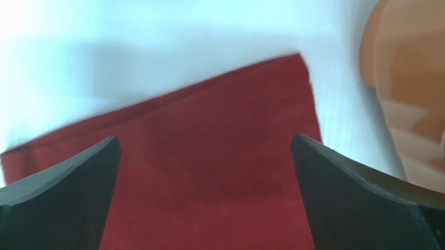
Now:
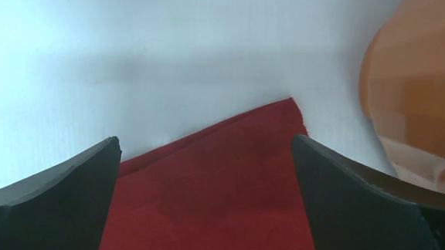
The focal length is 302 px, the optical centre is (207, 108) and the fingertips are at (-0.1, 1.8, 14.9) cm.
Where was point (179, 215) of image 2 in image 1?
[174, 170]
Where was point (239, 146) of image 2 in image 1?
[242, 101]
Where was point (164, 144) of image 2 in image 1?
[162, 93]
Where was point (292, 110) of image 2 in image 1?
[298, 69]
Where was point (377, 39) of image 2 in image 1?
[387, 1]
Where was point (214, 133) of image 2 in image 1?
[216, 86]
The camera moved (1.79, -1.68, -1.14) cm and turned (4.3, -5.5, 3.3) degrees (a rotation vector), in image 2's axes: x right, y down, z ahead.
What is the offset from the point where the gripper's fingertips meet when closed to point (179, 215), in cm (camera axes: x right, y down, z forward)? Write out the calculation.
In image 1: (174, 170)
Lens distortion: small
Without the rotation = (174, 170) rotated by (-4.3, 5.5, -3.3) degrees = (207, 195)
Shift in x = 207 − 179 = 28 px
Pixels from centre = 207 − 207 = 0 px
Depth = (focal length × move right − pixels from centre × move ahead) / shift = (302 × 1.79 − 0 × (-1.14)) / 28 = (540.58 − 0) / 28 = 540.58 / 28 = 19.3 cm
Right of the camera = (x − centre x) × depth / focal length = (179 − 207) × 19.3 / 302 = -1.8 cm
Down from the camera = (y − centre y) × depth / focal length = (215 − 108) × 19.3 / 302 = 6.8 cm
Offset = (right, down, depth) − fingertips = (-1.8, 6.8, 19.3) − (-0.1, 1.8, 14.9) = (-1.7, 5.0, 4.4) cm
Between the fingers? no
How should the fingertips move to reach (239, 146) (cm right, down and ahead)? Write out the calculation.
In image 1: (242, 101)
Lens distortion: small
Without the rotation = (242, 101) rotated by (-4.3, 5.5, -3.3) degrees = (272, 121)
Shift in x = 272 − 239 = 33 px
Pixels from centre = 272 − 207 = 65 px
Depth = (focal length × move right − pixels from centre × move ahead) / shift = (302 × 1.79 − 65 × (-1.14)) / 33 = (540.58 − (-74.1)) / 33 = 614.68 / 33 = 18.6 cm
Right of the camera = (x − centre x) × depth / focal length = (239 − 207) × 18.6 / 302 = 2.0 cm
Down from the camera = (y − centre y) × depth / focal length = (146 − 108) × 18.6 / 302 = 2.3 cm
Offset = (right, down, depth) − fingertips = (2.0, 2.3, 18.6) − (-0.1, 1.8, 14.9) = (2.1, 0.5, 3.7) cm
Between the fingers? no
